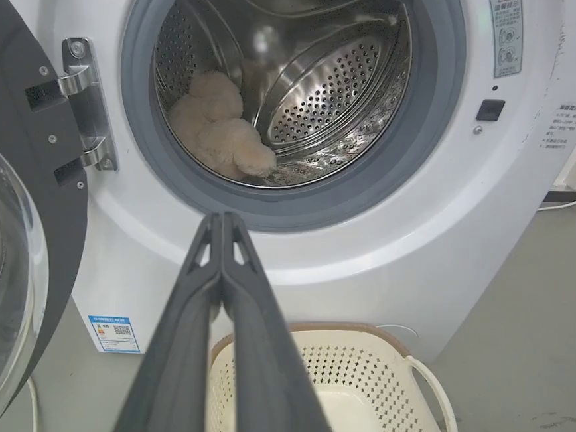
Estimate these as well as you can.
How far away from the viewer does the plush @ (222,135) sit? The plush @ (222,135) sits 56.2 cm from the camera.
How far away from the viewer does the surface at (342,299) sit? The surface at (342,299) sits 49.8 cm from the camera.
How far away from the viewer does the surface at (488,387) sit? The surface at (488,387) sits 64.3 cm from the camera.
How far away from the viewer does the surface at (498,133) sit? The surface at (498,133) sits 37.6 cm from the camera.
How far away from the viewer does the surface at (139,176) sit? The surface at (139,176) sits 36.5 cm from the camera.
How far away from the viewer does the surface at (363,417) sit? The surface at (363,417) sits 55.9 cm from the camera.
